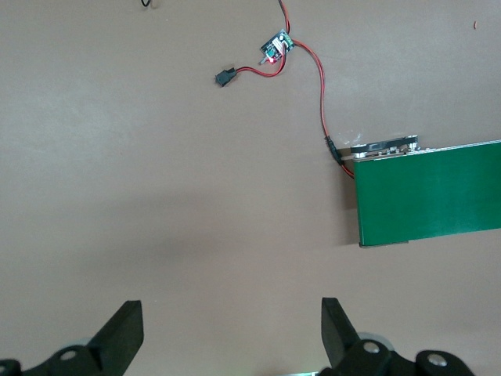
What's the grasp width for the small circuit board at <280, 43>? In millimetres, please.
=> 36
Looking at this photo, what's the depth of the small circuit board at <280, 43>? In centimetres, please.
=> 51.7
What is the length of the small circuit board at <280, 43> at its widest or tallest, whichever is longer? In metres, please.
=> 0.062
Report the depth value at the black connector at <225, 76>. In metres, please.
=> 0.528
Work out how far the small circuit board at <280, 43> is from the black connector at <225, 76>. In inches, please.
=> 4.3
